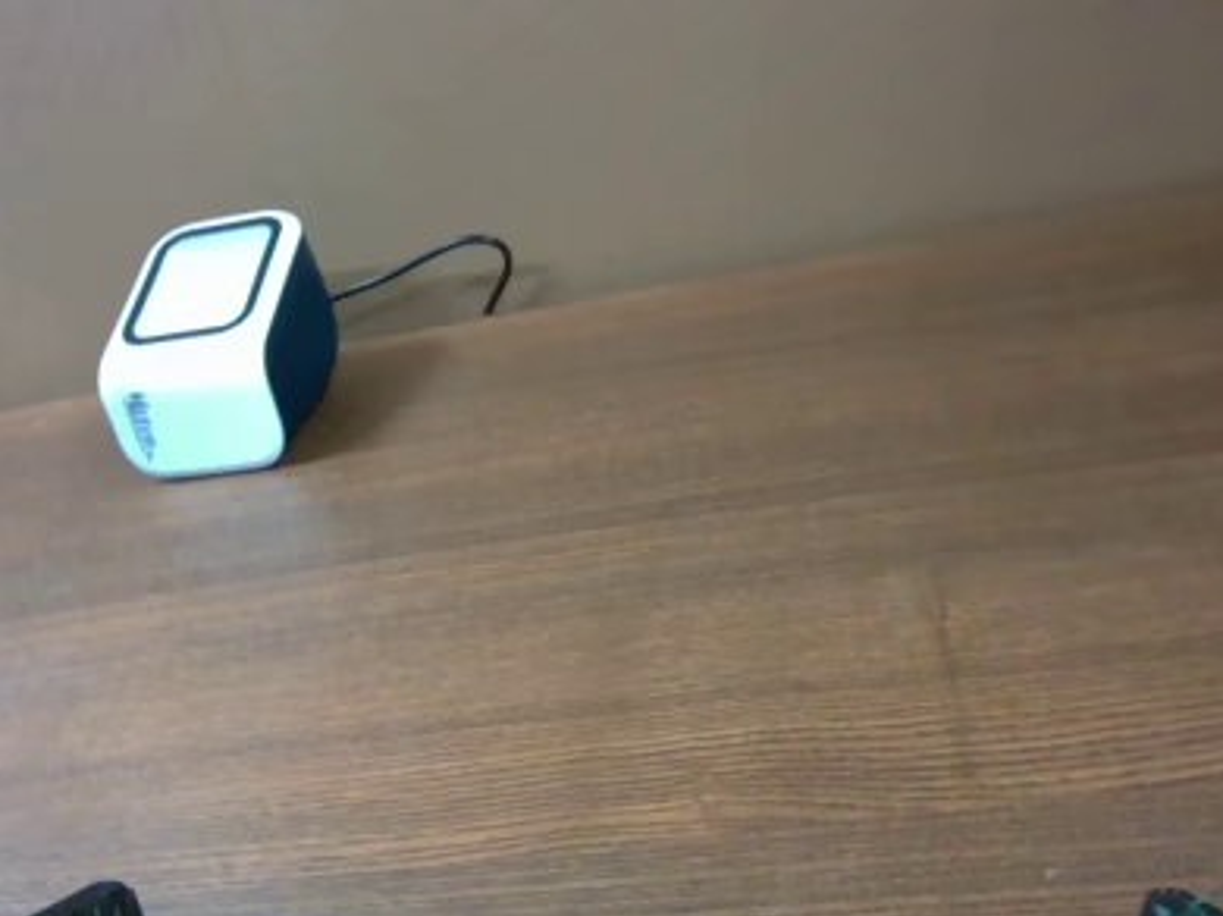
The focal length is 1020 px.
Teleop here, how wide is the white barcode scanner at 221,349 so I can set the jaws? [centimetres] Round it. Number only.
11
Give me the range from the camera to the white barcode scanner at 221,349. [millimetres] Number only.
468
